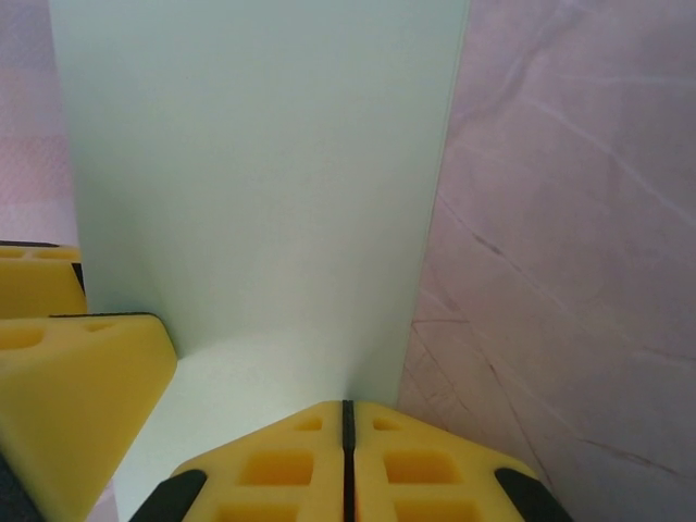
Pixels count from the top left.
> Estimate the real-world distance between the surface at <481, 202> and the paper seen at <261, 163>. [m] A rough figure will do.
about 0.04 m
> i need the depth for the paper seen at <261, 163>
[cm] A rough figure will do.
about 8 cm
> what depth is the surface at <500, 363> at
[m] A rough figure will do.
about 0.07 m
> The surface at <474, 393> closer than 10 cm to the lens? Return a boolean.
true
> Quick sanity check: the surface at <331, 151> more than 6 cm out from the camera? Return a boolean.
true
